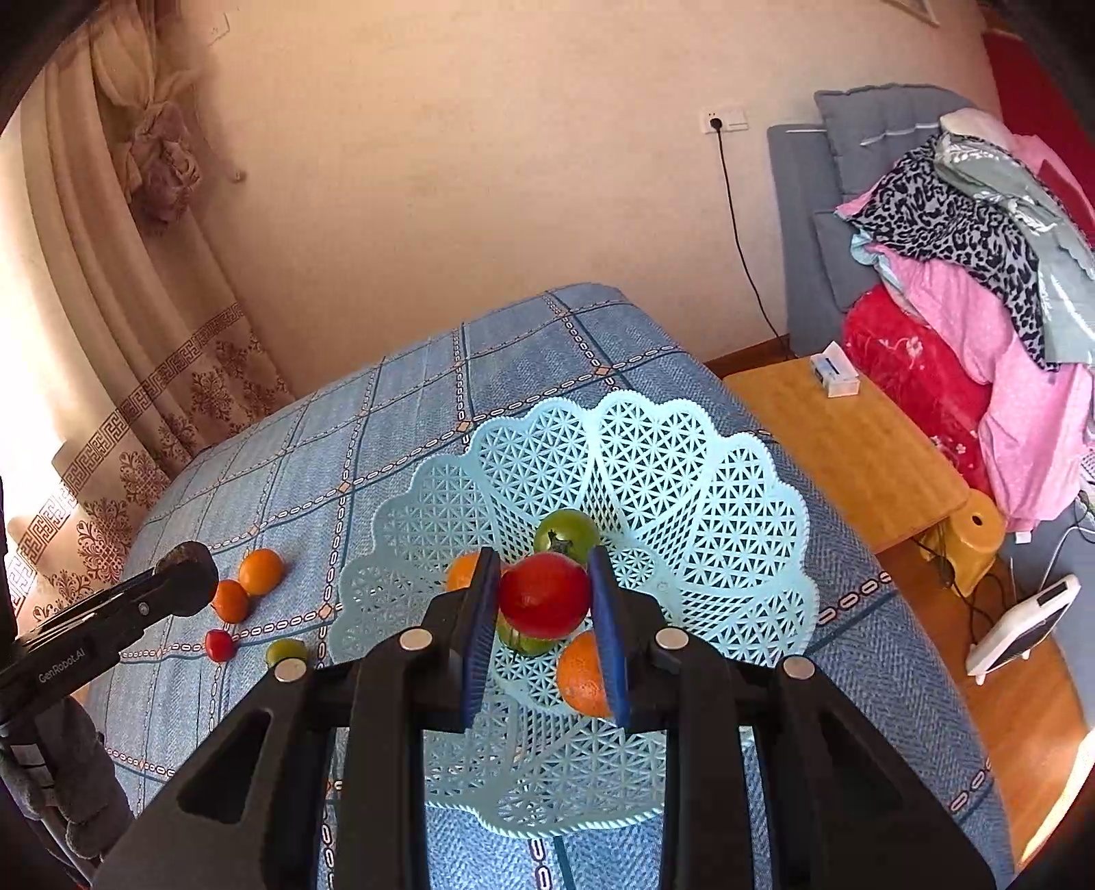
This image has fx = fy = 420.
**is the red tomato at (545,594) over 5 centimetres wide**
No

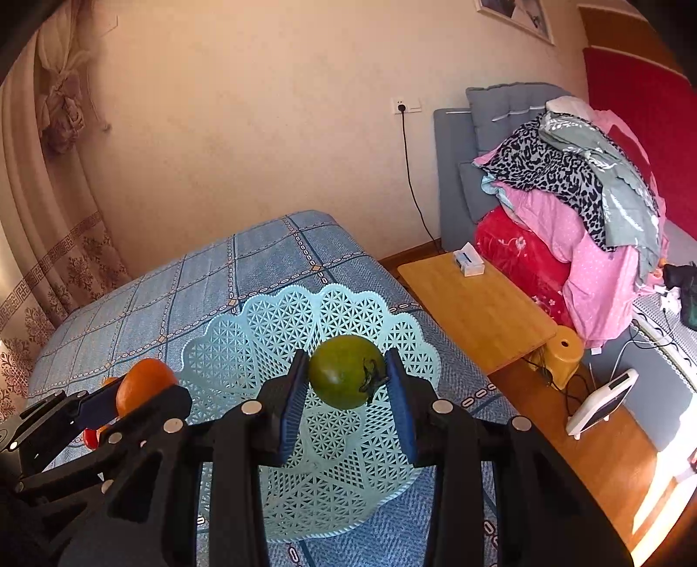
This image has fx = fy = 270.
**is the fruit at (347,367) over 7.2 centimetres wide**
No

